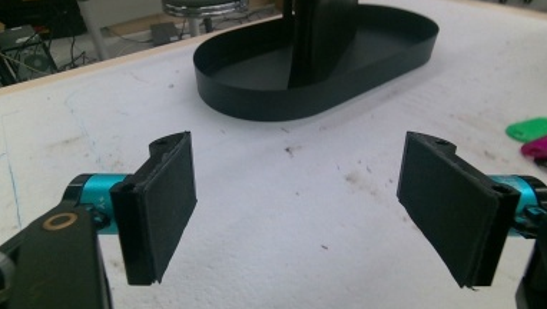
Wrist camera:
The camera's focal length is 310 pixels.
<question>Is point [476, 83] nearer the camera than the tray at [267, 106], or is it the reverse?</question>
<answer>tray at [267, 106]</answer>
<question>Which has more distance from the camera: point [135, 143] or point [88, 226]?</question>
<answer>point [135, 143]</answer>
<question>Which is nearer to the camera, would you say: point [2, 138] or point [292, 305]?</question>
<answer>point [292, 305]</answer>
